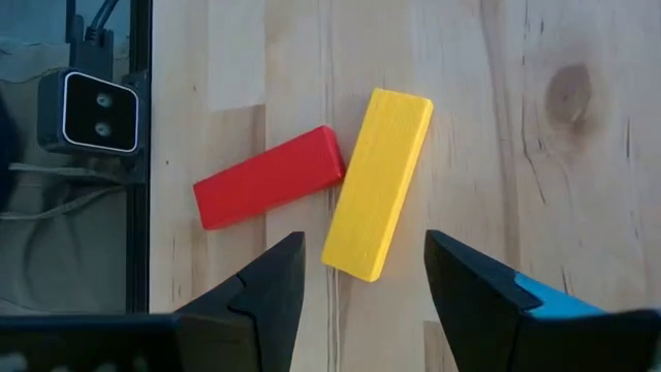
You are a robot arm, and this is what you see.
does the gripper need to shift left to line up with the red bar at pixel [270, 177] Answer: Yep
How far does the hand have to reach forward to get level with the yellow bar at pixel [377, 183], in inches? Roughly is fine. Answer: 2
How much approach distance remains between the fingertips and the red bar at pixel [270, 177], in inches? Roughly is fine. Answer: 3
